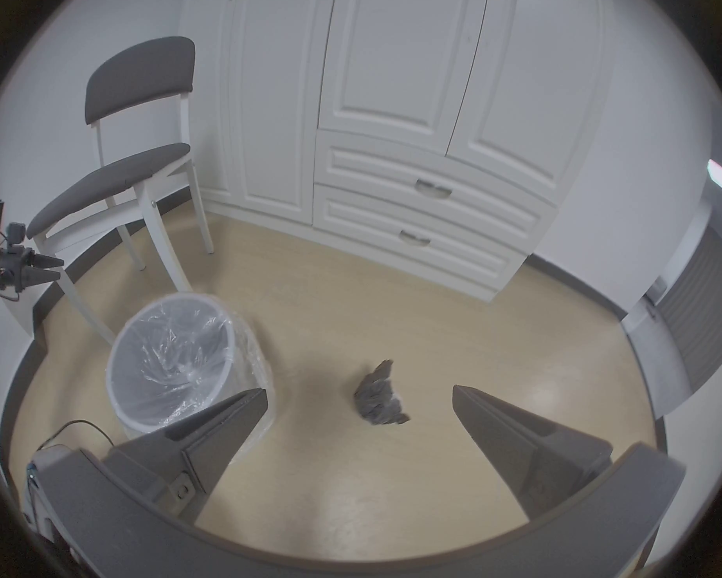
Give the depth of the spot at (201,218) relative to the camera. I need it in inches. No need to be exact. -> 23 inches
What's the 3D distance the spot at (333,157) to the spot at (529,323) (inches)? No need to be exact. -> 40 inches
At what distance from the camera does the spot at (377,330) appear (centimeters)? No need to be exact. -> 60 centimeters
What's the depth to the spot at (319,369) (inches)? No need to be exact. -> 19 inches
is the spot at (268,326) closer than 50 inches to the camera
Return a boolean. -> True
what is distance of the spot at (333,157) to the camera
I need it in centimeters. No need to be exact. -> 58 centimeters
